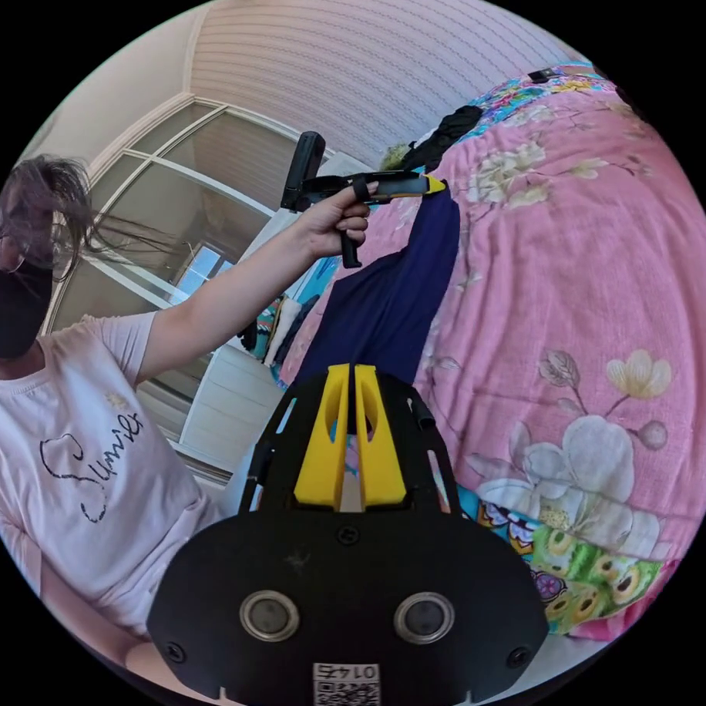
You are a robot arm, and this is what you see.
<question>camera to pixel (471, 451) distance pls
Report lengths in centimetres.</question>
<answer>14.3 centimetres, roughly.</answer>
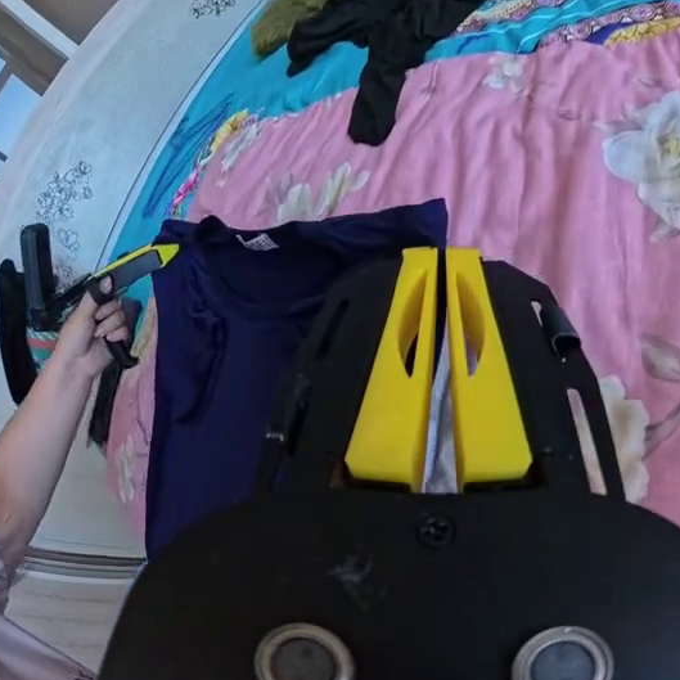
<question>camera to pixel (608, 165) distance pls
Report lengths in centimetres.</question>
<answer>20.2 centimetres, roughly.</answer>
